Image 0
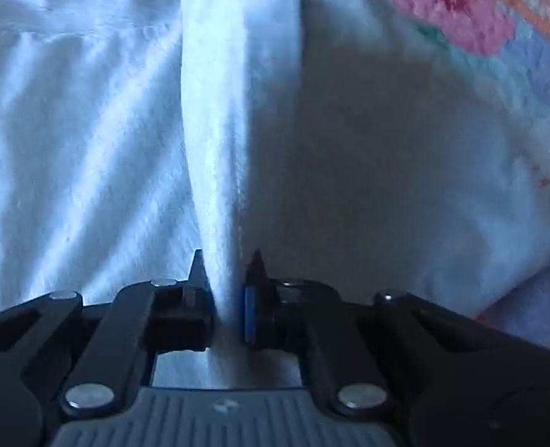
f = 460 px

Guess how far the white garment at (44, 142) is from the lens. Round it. about 8 inches
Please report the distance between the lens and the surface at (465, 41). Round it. about 15 inches
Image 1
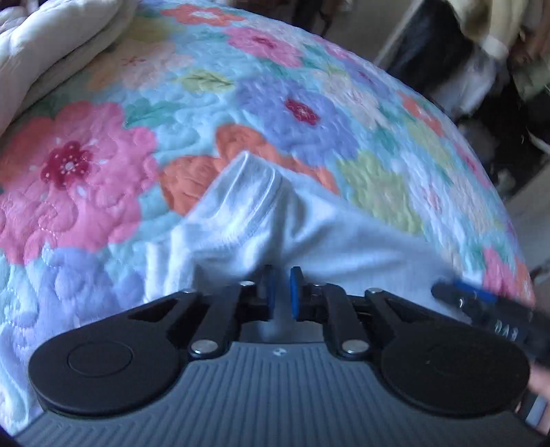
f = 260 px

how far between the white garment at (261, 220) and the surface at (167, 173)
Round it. about 3 inches
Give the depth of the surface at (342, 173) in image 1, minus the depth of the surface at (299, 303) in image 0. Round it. 6 inches
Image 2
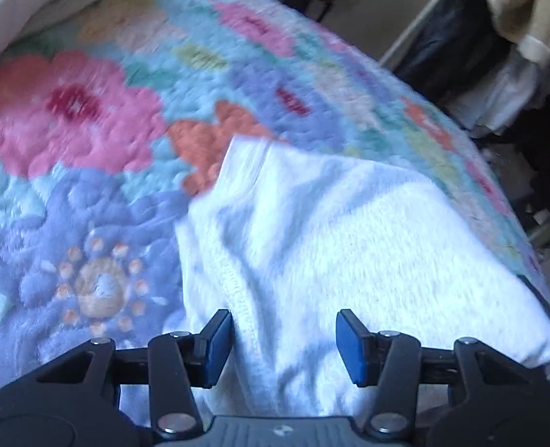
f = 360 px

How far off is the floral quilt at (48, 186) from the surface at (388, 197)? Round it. about 8 inches
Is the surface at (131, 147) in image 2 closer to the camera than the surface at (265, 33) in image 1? yes
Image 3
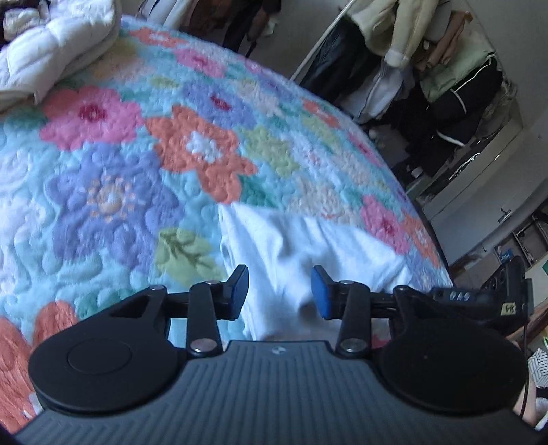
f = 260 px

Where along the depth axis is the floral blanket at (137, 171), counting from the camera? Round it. about 10 inches
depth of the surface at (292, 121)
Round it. about 24 inches
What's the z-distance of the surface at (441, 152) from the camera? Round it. about 57 inches
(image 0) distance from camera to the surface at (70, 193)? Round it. about 8 inches
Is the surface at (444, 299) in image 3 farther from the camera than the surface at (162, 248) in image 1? yes
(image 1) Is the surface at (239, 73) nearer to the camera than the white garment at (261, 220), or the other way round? the white garment at (261, 220)
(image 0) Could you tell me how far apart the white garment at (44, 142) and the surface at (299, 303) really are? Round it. about 7 inches
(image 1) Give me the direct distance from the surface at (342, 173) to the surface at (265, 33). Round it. about 15 inches
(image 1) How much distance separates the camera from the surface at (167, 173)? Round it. about 7 inches
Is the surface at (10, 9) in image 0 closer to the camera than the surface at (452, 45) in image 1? yes
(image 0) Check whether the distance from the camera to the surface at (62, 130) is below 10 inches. yes
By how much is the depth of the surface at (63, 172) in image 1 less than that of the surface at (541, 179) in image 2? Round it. 50 inches
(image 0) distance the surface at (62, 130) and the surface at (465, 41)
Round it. about 13 inches
